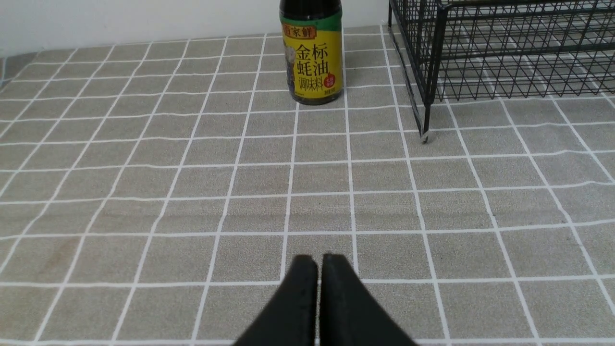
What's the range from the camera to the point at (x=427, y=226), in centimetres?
31.1
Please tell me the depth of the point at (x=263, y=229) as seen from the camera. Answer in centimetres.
31.8
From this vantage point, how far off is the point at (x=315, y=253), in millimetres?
299
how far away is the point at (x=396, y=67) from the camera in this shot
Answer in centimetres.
47.9
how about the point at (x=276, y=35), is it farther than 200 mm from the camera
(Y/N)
Y
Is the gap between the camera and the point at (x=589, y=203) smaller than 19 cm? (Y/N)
N
